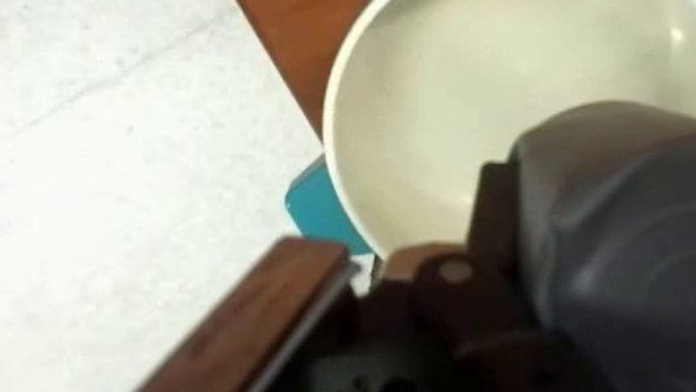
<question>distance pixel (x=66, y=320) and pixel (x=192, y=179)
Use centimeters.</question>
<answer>about 28.3 cm</answer>
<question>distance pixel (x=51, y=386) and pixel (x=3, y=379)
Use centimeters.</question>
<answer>about 6.5 cm</answer>
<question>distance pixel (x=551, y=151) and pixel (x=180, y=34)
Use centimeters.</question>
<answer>about 103.5 cm</answer>
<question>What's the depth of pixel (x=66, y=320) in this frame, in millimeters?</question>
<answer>about 1341 mm</answer>
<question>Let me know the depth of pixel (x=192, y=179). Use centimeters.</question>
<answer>about 121.9 cm</answer>
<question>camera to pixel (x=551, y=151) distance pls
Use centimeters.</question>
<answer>about 14.0 cm</answer>
